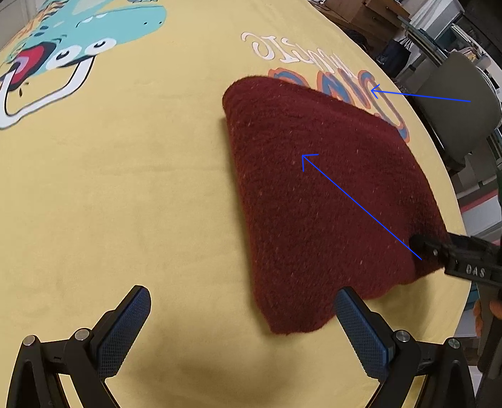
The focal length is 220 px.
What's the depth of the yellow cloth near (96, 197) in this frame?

7.0 inches

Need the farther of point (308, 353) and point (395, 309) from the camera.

point (395, 309)

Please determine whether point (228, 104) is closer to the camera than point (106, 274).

nope

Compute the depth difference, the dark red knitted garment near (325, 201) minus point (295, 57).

-7.4 inches

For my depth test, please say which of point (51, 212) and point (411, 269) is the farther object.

point (411, 269)

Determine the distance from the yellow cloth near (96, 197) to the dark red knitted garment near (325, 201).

8.3 inches

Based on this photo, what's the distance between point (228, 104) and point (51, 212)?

8.5 inches

